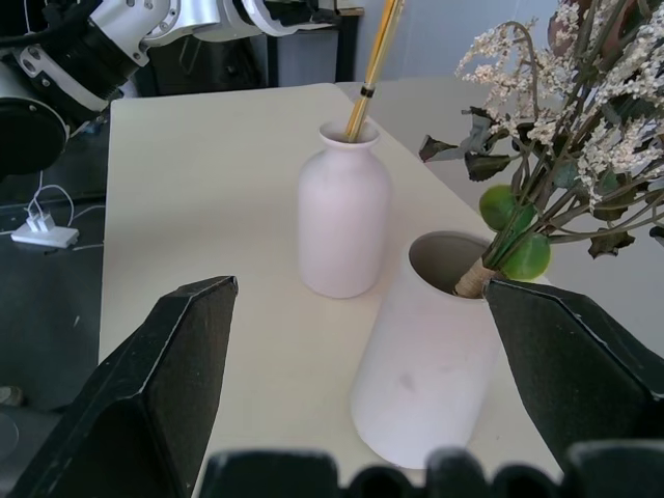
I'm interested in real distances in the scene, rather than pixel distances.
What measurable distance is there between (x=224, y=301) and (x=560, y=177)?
137 millimetres

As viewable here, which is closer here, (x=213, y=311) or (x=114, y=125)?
(x=213, y=311)

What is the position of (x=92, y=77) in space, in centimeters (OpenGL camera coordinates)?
(-17.0, 12.4, -29.5)

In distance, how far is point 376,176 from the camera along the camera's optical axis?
308mm

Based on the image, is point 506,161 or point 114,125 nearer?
point 506,161

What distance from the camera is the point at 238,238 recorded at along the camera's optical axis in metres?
0.419

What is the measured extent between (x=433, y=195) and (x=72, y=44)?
39.0cm

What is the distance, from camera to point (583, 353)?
0.069 meters

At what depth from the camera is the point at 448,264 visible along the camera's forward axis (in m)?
0.222

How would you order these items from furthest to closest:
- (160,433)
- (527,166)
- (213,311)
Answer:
(527,166)
(213,311)
(160,433)

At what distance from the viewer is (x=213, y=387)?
0.084m

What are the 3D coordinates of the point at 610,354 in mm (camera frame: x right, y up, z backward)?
(45, -17, -64)

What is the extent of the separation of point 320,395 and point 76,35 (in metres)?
0.300

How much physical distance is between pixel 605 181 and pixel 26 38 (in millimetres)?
339

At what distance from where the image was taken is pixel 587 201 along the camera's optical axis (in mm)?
157

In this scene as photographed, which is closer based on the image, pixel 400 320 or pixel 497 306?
pixel 497 306

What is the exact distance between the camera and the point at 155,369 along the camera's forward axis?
6.0cm

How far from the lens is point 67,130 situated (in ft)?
0.989

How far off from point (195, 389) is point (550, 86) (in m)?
0.157

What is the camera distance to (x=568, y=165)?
153 mm

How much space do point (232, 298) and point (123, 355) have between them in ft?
0.121

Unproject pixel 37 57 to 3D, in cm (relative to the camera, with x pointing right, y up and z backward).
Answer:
(-19.5, 12.9, -27.3)

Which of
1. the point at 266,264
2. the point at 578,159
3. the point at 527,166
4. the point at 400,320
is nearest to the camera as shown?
the point at 578,159
